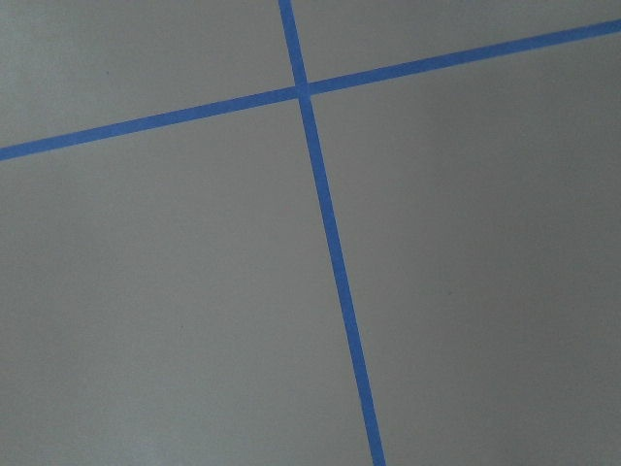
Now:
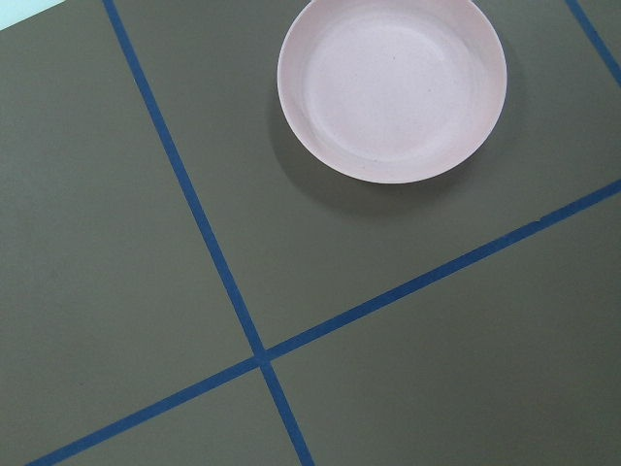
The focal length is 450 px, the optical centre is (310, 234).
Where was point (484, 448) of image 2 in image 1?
[504, 230]
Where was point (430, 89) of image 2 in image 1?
out of view
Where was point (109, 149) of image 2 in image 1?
out of view
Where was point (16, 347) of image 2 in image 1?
[45, 18]
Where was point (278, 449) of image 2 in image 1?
[299, 183]
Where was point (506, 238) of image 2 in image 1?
[592, 28]
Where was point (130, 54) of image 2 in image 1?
out of view
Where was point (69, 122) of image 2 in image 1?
out of view
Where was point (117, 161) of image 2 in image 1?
out of view
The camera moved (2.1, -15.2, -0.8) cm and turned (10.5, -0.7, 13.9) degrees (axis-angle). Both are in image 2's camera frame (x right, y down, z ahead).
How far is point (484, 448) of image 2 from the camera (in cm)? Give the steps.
In image 1: (504, 230)
Lens distortion: small
Corrected for the turn = (504, 230) rotated by (-10.5, 0.7, -13.9) degrees = (515, 264)
Disparity in y = 264 − 448 = -184 px
Pixels from centre = 264 − 234 = 30 px
Depth = (focal length × move down − pixels from centre × move ahead) ÷ disparity = (450 × (-15.2) − 30 × (-0.8)) ÷ (-184) = (-6840 − (-24)) ÷ (-184) = -6816 ÷ (-184) = 37.0 cm
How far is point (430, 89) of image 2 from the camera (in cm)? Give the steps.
In image 1: out of view, so can't triangulate
Estimated depth ≈ 41.6 cm
